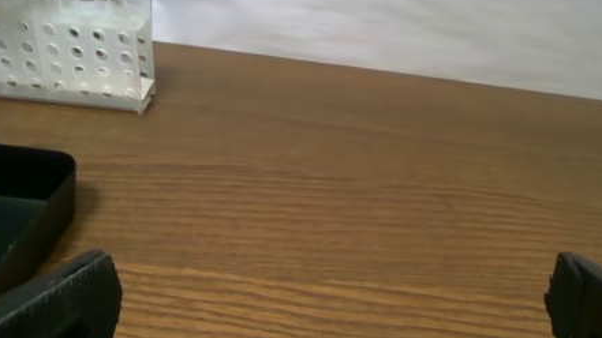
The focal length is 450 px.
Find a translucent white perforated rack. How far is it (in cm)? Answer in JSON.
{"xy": [32, 49], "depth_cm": 41.0}
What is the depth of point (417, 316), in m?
0.296
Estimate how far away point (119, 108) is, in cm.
44.8
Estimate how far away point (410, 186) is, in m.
0.417
